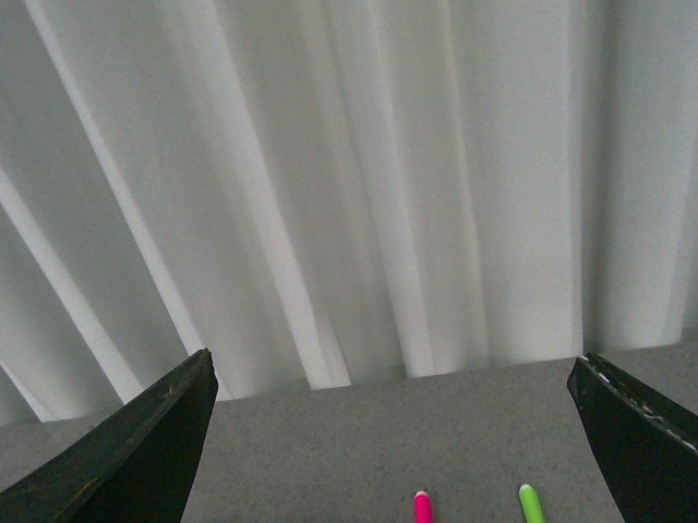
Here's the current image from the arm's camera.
### Please report the left/right offset of the pink pen seen at (422, 503) from the gripper. Use cm. Return JSON. Count right as positive.
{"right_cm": 6.2}

### How far should you strafe to line up with the green marker seen at (527, 495)? Use cm. Return JSON. Positive means right.
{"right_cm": 15.7}

### The pink pen seen at (422, 503): still ahead of the fingertips after they advance 8.3 centimeters in the direction they face? Return JSON.
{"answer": true}

